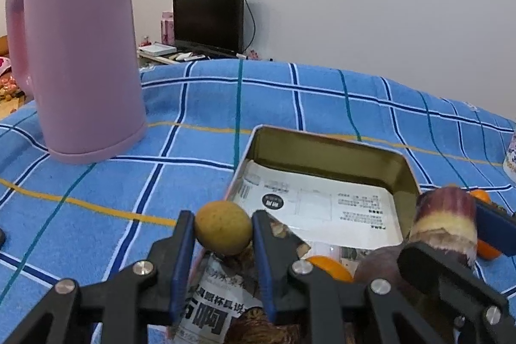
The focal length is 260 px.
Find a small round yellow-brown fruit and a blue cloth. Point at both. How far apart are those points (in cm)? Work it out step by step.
Small round yellow-brown fruit: pixel (222, 223), depth ≈ 10.7 cm
Blue cloth: pixel (80, 223), depth ≈ 18.5 cm
Offset across the image ≈ 12.0 cm
Depth offset = 18.5 - 10.7 = 7.8 cm
Total distance = sqrt(offset across the image^2 + depth offset^2) = sqrt(12.0^2 + 7.8^2) = 14.3 cm
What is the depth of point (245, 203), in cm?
21.3
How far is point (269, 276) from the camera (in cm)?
7.6
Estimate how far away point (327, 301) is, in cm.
6.1
